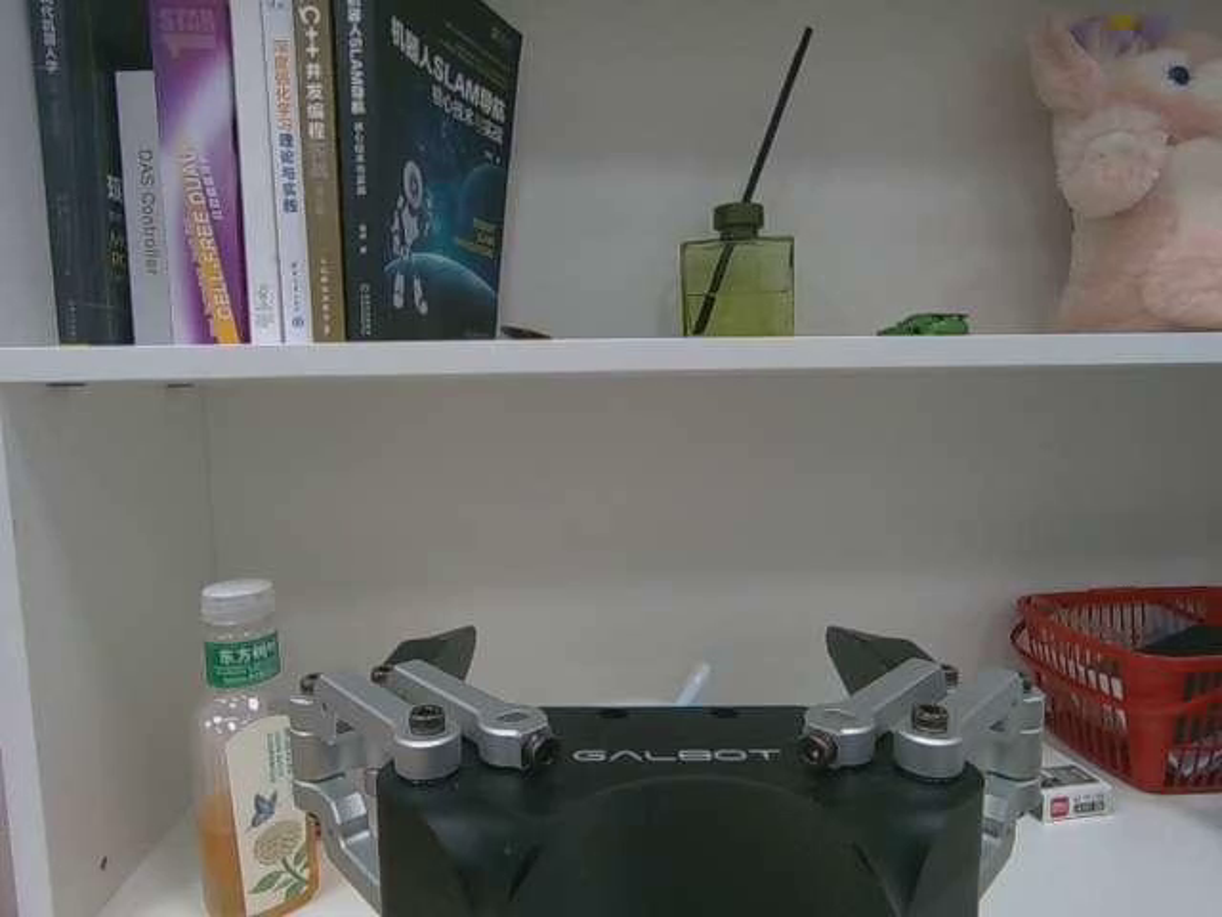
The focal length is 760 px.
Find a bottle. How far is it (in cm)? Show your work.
Location: (753, 304)
Opposite edges: (682, 269), (793, 269)
Apparent size = 793 - 682 = 111 px
Actual size ≈ 8.7 cm
Distance = focal length · actual size / apparent size = 760 · 8.7 / 111 = 59.6 cm
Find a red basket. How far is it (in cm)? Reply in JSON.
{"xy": [1135, 711], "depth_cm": 56.4}
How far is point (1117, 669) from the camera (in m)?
0.57
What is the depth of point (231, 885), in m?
0.44
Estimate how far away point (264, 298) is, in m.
0.45
